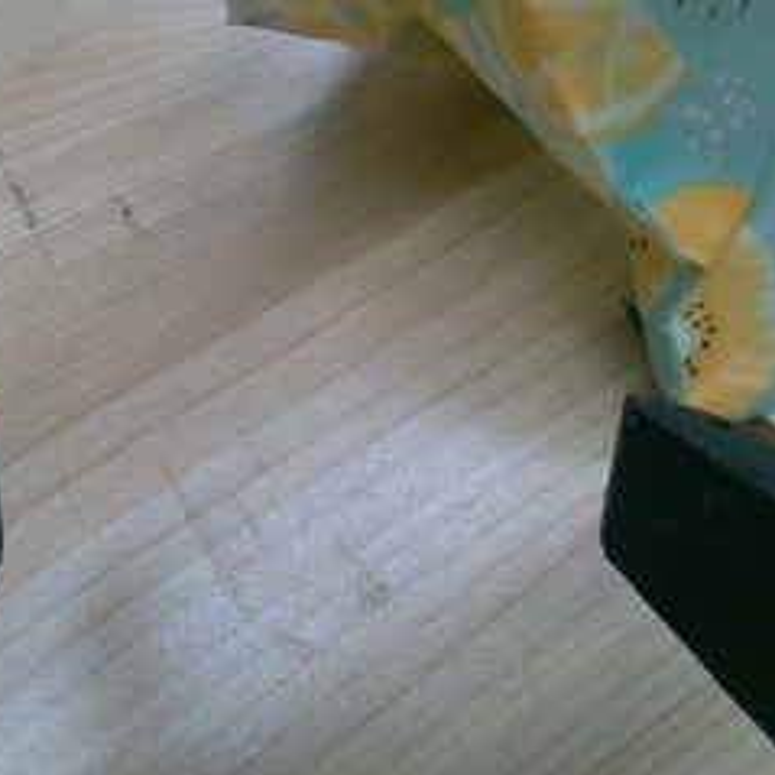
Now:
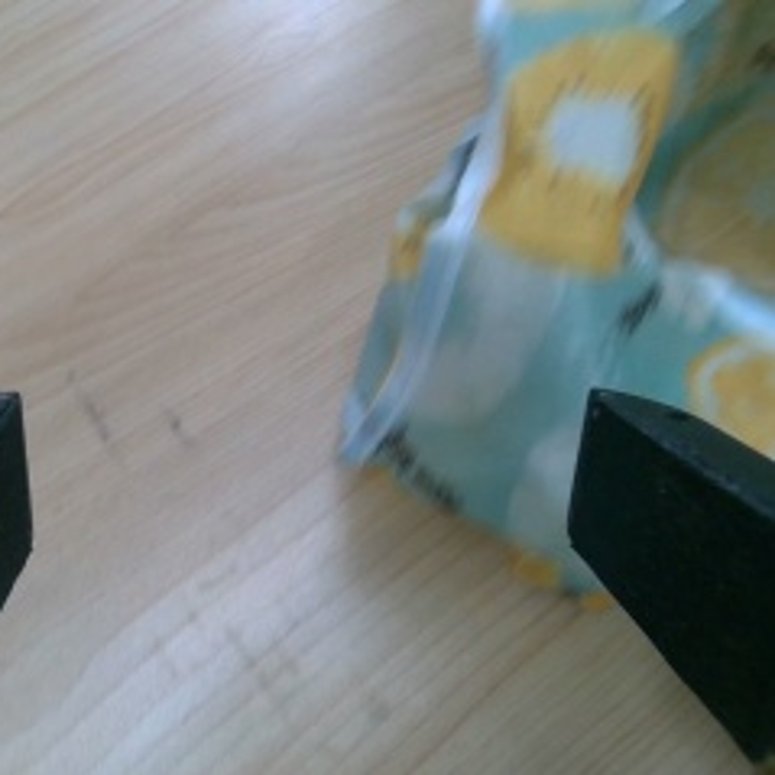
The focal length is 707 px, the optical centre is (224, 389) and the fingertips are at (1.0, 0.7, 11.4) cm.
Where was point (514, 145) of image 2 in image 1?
out of view
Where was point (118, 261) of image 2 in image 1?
[80, 30]
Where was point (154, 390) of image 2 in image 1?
[103, 173]
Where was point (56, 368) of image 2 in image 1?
out of view
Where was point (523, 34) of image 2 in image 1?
out of view
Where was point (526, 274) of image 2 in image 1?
out of view
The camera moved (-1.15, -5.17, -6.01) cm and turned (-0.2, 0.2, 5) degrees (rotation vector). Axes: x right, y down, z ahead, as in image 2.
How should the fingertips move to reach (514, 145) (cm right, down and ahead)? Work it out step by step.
Same point in image 1: out of view, so can't triangulate
Depth by eye ≈ 15.2 cm
Right of the camera = (x − centre x) × depth ÷ focal length = (514 − 224) × 15.2 ÷ 707 = 6.2 cm
Down from the camera = (y − centre y) × depth ÷ focal length = (145 − 389) × 15.2 ÷ 707 = -5.2 cm
Offset = (right, down, depth) − fingertips = (6.2, -5.2, 15.2) − (1.0, 0.7, 11.4) = (5.2, -5.9, 3.8) cm
Would closing now pinch that exact spot? no
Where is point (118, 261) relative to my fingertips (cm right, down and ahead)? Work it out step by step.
Same point in image 1: (80, 30)
Lens distortion: small
With the camera's turn undone = (80, 30) rotated by (0.2, -0.2, -5) degrees = (46, 41)
Disparity in y = 41 − 261 = -220 px
Pixels from centre = 41 − 389 = -348 px
Depth = (focal length × move down − pixels from centre × move ahead) ÷ disparity = (707 × (-5.17) − (-348) × (-6.01)) ÷ (-220) = (-3655.19 − 2091.48) ÷ (-220) = -5746.67 ÷ (-220) = 26.1 cm
Right of the camera = (x − centre x) × depth ÷ focal length = (118 − 224) × 26.1 ÷ 707 = -3.9 cm
Down from the camera = (y − centre y) × depth ÷ focal length = (261 − 389) × 26.1 ÷ 707 = -4.7 cm
Offset = (right, down, depth) − fingertips = (-3.9, -4.7, 26.1) − (1.0, 0.7, 11.4) = (-4.9, -5.4, 14.7) cm
Would closing now pinch that exact spot? no
